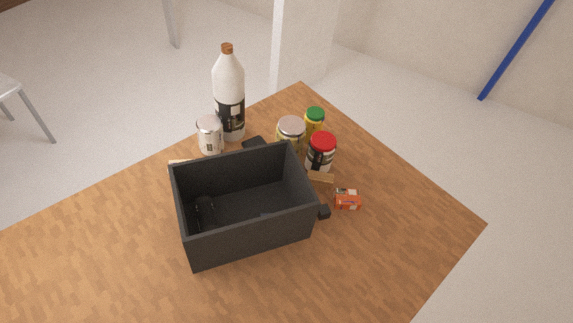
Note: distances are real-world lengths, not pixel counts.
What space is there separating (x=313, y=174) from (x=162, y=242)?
1.425 feet

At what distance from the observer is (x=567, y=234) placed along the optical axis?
207.5 cm

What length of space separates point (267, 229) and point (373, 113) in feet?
6.782

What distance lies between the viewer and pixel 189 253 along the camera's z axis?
702 millimetres

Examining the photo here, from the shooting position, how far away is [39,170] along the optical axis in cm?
201.7

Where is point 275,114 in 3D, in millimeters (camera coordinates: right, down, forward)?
(-39, -161, 1149)

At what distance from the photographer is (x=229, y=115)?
38.02 inches

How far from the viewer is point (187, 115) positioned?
241.6 cm

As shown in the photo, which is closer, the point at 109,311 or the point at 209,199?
the point at 109,311

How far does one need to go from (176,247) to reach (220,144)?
0.317 meters

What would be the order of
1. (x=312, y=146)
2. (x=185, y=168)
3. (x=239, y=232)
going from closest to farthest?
1. (x=239, y=232)
2. (x=185, y=168)
3. (x=312, y=146)

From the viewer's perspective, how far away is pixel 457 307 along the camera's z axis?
1.734m

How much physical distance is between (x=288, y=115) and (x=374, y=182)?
0.326 m

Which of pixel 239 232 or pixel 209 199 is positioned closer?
pixel 239 232

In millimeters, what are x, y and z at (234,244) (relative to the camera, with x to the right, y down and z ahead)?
(-115, 183, 744)

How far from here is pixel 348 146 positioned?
3.570 feet

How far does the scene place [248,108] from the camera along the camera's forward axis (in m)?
1.156

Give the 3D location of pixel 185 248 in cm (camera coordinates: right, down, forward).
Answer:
(-20.4, 17.5, 67.8)

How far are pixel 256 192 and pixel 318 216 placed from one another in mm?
186

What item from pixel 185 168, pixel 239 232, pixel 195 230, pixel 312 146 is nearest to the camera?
pixel 239 232

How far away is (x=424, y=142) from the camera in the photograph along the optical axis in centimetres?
246.6

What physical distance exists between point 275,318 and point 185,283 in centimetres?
22.0

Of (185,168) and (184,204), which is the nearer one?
(185,168)
